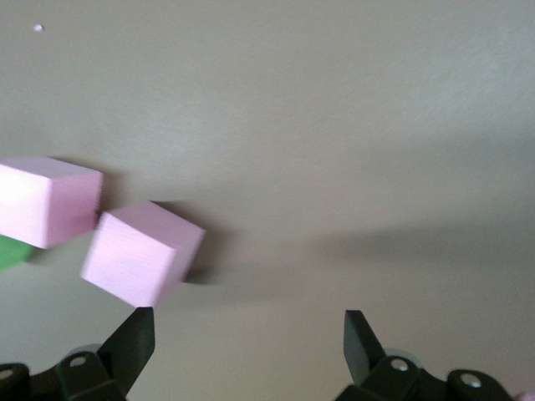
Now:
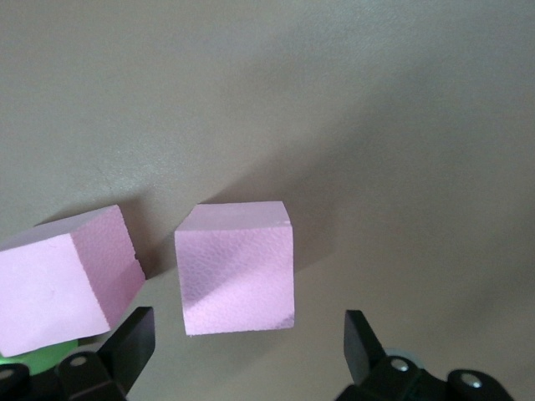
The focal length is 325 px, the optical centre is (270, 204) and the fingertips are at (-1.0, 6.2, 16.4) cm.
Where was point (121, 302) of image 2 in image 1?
[65, 235]
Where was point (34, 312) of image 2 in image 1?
[7, 211]
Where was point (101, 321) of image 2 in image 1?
[43, 240]
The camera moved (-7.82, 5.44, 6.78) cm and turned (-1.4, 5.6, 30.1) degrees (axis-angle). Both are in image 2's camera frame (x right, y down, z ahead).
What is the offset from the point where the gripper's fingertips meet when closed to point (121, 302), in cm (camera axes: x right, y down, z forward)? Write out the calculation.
In image 1: (65, 235)
Lens distortion: small
Without the rotation = (65, 235) rotated by (1.4, -5.6, -30.1) degrees = (65, 342)
Shift in x = 65 − 121 = -56 px
Pixels from centre = 65 − 270 = -205 px
Depth = (focal length × move right − pixels from centre × move ahead) ÷ shift = (325 × (-7.82) − (-205) × 6.78) ÷ (-56) = (-2541.5 − (-1389.9)) ÷ (-56) = -1151.6 ÷ (-56) = 20.6 cm
Right of the camera = (x − centre x) × depth ÷ focal length = (121 − 270) × 20.6 ÷ 325 = -9.4 cm
Down from the camera = (y − centre y) × depth ÷ focal length = (302 − 204) × 20.6 ÷ 325 = 6.2 cm
From the fingertips = (right, down, depth) − fingertips = (-9.4, 6.2, 20.6) − (-1.0, 6.2, 16.4) = (-8.4, 0.0, 4.2) cm
Between the fingers? no
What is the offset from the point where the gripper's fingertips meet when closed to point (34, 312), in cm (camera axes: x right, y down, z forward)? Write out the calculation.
In image 1: (7, 211)
Lens distortion: small
Without the rotation = (7, 211) rotated by (1.4, -5.6, -30.1) degrees = (-6, 354)
Shift in y = 354 − 312 = 42 px
Pixels from centre = 354 − 204 = 150 px
Depth = (focal length × move down − pixels from centre × move ahead) ÷ shift = (325 × 5.44 − 150 × 6.78) ÷ 42 = (1768 − 1017) ÷ 42 = 751 ÷ 42 = 17.9 cm
Right of the camera = (x − centre x) × depth ÷ focal length = (34 − 270) × 17.9 ÷ 325 = -13.0 cm
Down from the camera = (y − centre y) × depth ÷ focal length = (312 − 204) × 17.9 ÷ 325 = 5.9 cm
From the fingertips = (right, down, depth) − fingertips = (-13.0, 5.9, 17.9) − (-1.0, 6.2, 16.4) = (-12.0, -0.3, 1.5) cm
Between the fingers? no
